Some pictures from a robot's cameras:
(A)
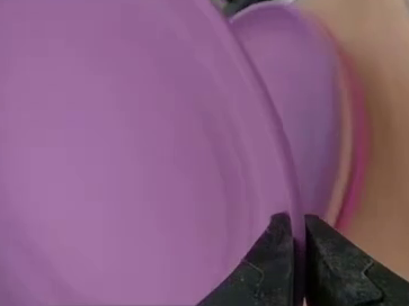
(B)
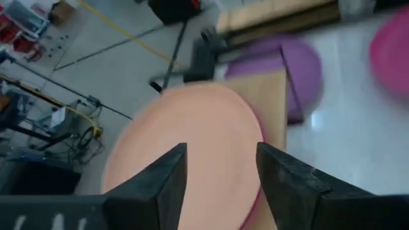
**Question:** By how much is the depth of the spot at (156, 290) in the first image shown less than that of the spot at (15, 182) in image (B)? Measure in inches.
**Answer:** 55.4 inches

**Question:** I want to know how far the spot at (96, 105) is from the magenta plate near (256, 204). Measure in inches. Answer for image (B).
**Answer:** about 107.9 inches

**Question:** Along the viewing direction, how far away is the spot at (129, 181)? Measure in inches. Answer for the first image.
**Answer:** about 5.5 inches

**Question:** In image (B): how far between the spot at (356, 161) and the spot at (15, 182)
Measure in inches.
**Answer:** about 84.1 inches

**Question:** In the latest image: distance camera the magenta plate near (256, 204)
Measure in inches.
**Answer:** about 7.2 inches

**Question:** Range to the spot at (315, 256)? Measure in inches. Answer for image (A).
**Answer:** about 3.1 inches

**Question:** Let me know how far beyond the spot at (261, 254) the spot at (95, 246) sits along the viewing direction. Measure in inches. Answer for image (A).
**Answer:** about 3.1 inches

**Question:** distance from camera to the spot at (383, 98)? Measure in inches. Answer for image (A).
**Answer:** about 6.9 inches

